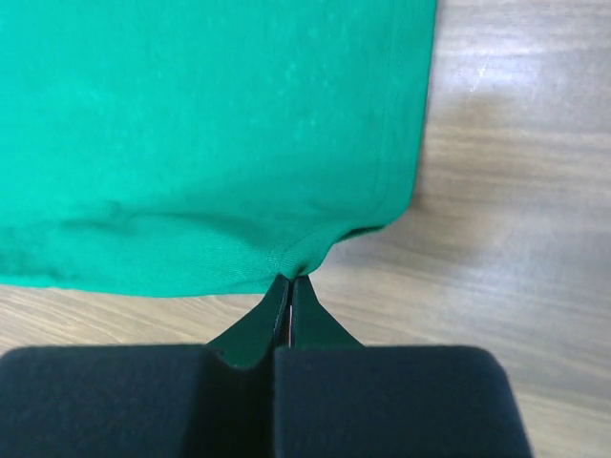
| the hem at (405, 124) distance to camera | 187 millimeters |
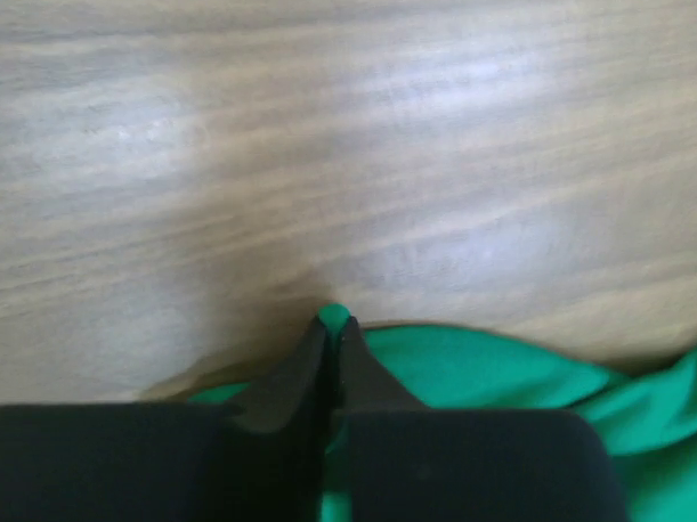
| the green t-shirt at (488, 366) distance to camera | 167 millimeters |
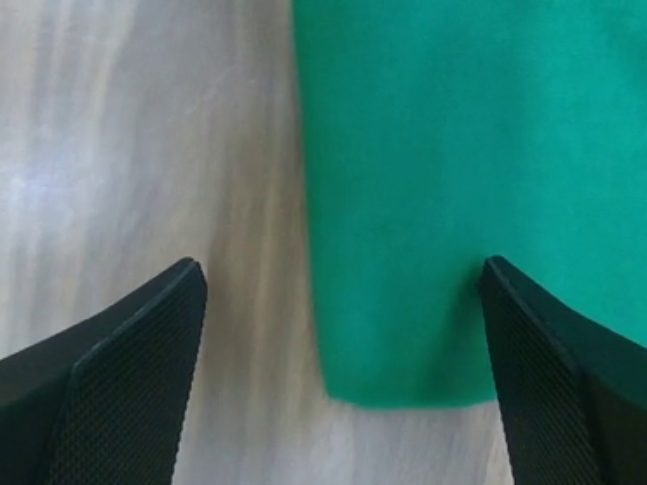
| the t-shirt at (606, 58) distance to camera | 157 millimeters |
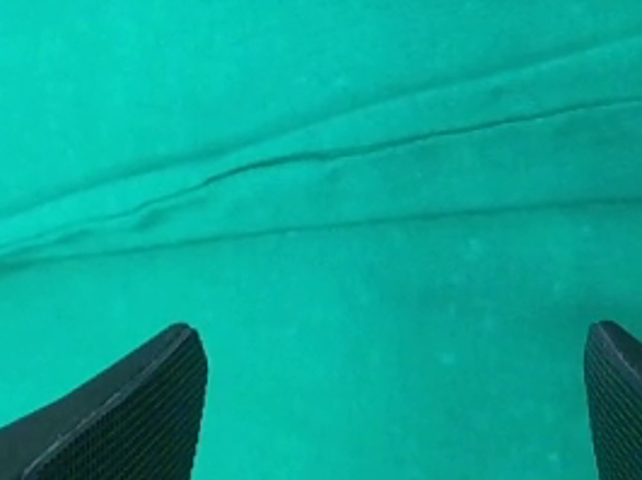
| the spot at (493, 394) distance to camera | 215 millimeters |
